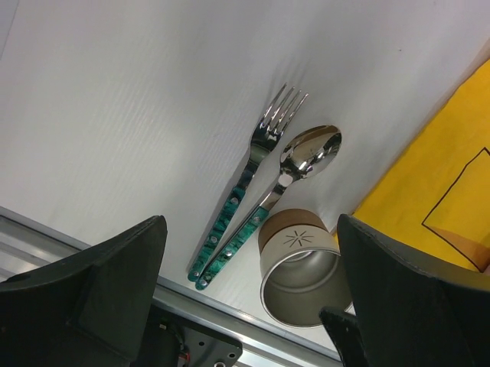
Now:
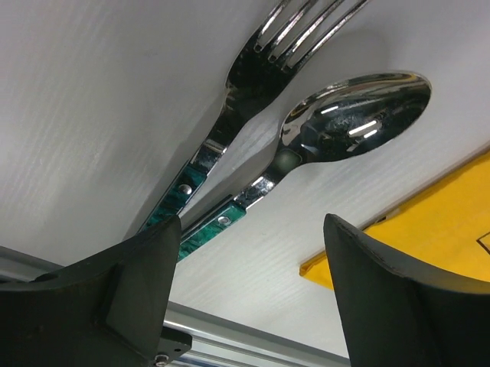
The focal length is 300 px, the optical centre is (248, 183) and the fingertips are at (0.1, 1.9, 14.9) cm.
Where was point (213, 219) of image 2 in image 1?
[250, 219]
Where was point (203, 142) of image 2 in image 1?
[242, 172]
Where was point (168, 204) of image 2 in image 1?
[225, 212]
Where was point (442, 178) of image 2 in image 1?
[380, 179]
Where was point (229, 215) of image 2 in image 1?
[259, 216]
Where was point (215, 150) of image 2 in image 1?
[248, 175]
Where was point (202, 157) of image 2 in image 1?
[242, 180]
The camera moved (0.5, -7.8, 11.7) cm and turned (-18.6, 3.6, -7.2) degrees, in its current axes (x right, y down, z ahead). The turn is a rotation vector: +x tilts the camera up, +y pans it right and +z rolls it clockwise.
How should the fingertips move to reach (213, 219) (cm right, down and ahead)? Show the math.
In image 1: (250, 219)
Lens distortion: small
With the camera's turn undone = (250, 219) rotated by (18.6, -3.6, 7.2) degrees = (233, 120)
Parallax in y = 120 - 219 = -99 px
Pixels from centre = 120 - 183 = -63 px
Depth = (focal length × move down - pixels from centre × move ahead) / parallax = (300 × (-7.8) - (-63) × 11.7) / (-99) = (-2340 - (-737.1)) / (-99) = -1602.9 / (-99) = 16.2 cm
Right of the camera = (x - centre x) × depth / focal length = (213 - 248) × 16.2 / 300 = -1.9 cm
Down from the camera = (y - centre y) × depth / focal length = (219 - 183) × 16.2 / 300 = 1.9 cm
Offset = (right, down, depth) - fingertips = (-1.9, 1.9, 16.2) - (0.1, 1.9, 14.9) = (-2.0, 0.0, 1.3) cm
Between the fingers? maybe
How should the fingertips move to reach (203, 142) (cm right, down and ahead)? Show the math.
In image 1: (242, 172)
Lens distortion: small
With the camera's turn undone = (242, 172) rotated by (18.6, -3.6, 7.2) degrees = (230, 68)
Parallax in y = 68 - 142 = -74 px
Pixels from centre = 68 - 183 = -115 px
Depth = (focal length × move down - pixels from centre × move ahead) / parallax = (300 × (-7.8) - (-115) × 11.7) / (-74) = (-2340 - (-1345.5)) / (-74) = -994.5 / (-74) = 13.4 cm
Right of the camera = (x - centre x) × depth / focal length = (203 - 248) × 13.4 / 300 = -2.0 cm
Down from the camera = (y - centre y) × depth / focal length = (142 - 183) × 13.4 / 300 = -1.8 cm
Offset = (right, down, depth) - fingertips = (-2.0, -1.8, 13.4) - (0.1, 1.9, 14.9) = (-2.1, -3.7, -1.5) cm
Between the fingers? no
